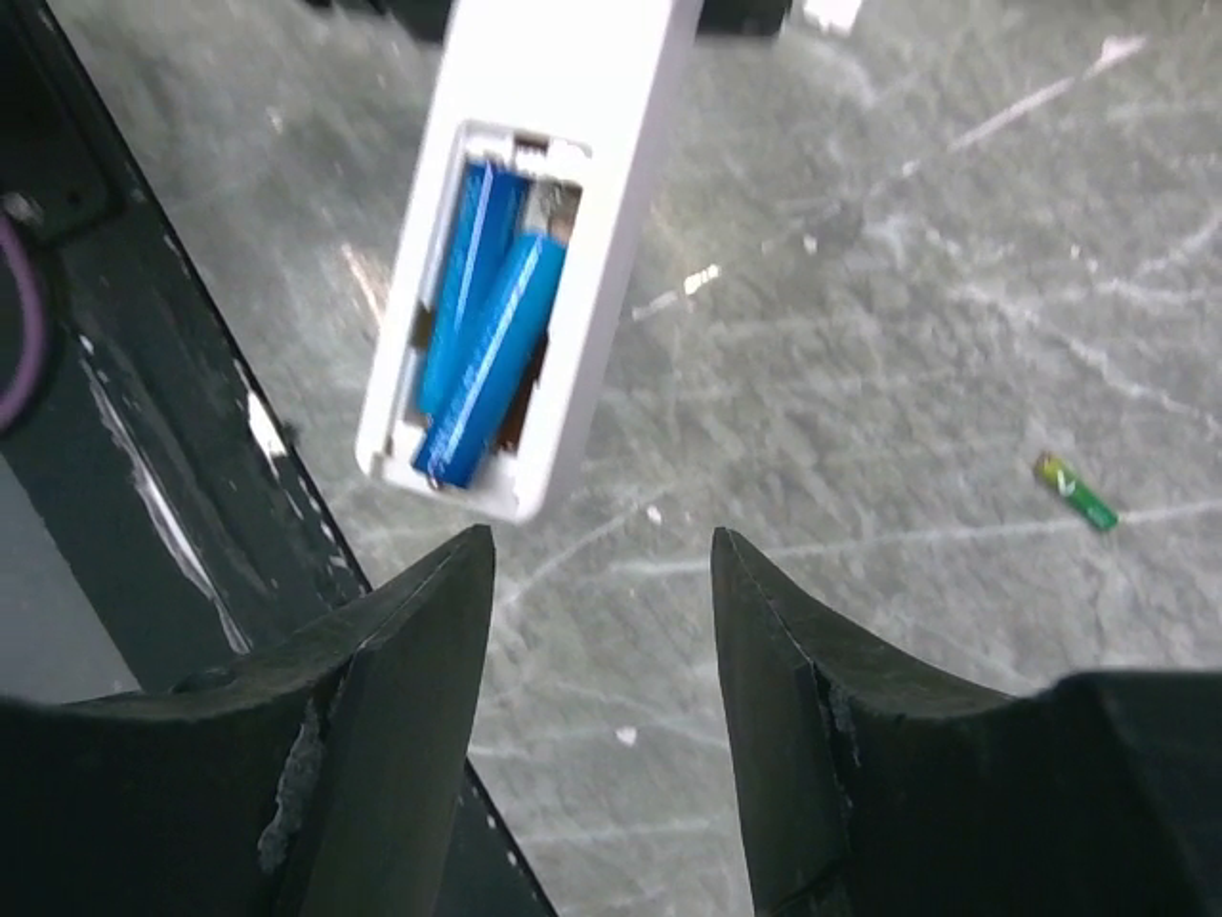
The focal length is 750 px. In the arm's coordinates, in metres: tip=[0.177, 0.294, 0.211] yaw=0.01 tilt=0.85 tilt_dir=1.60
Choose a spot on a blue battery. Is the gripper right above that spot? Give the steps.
Blue battery: pixel (506, 333)
Going straight down, the gripper lands at: (628, 482)
Gap right in the picture ≈ -0.013 m
Gap up in the picture ≈ 0.039 m
Picture right, in the arm's axes = (cos(yaw), sin(yaw)) = (cos(0.01), sin(0.01)) = (1.000, 0.010)
Picture up, in the arm's axes = (-sin(yaw), cos(yaw)) = (-0.010, 1.000)
Move = gap right × picture right + gap up × picture up = -0.013 × (1.000, 0.010) + 0.039 × (-0.010, 1.000) = (-0.013, 0.039) m
Goal = tip + move = (0.177, 0.294) + (-0.013, 0.039) = (0.164, 0.333) m
Length of the move = √((-0.013)² + 0.039²) = 0.041 m
Lined up (within 0.02 m)? 0.041 ≥ 0.02, so no
